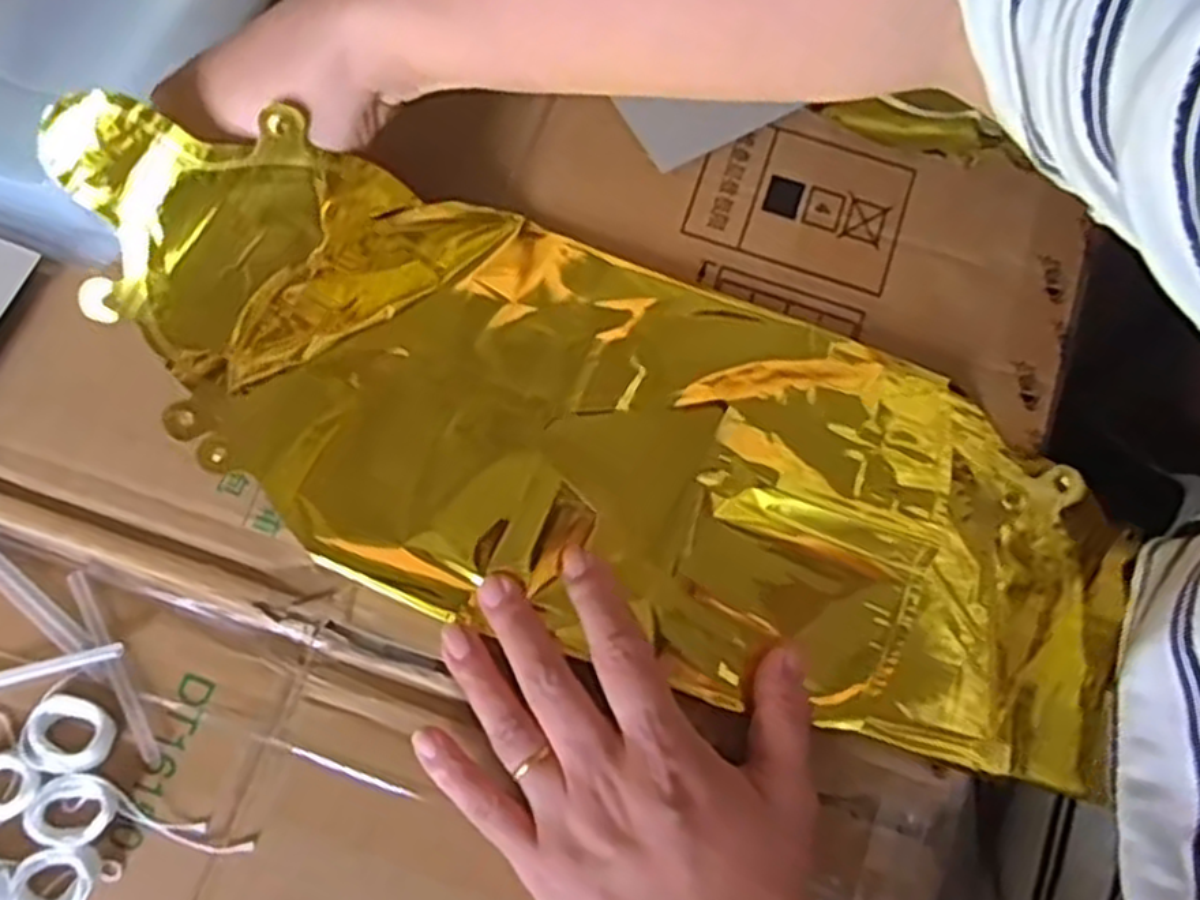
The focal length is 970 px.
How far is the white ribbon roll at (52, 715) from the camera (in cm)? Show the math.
Opposite edges: (20, 733), (117, 733)
Actual size ~ 3.5 cm
Apparent size = 117 - 20 = 97 px
Depth = focal length * actual size / apparent size = 970 * 3.5 / 97 = 35.0 cm
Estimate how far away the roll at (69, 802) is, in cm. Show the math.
Opposite edges: (23, 813), (116, 813)
Actual size ~ 3.3 cm
Apparent size = 116 - 23 = 93 px
Depth = focal length * actual size / apparent size = 970 * 3.3 / 93 = 34.4 cm
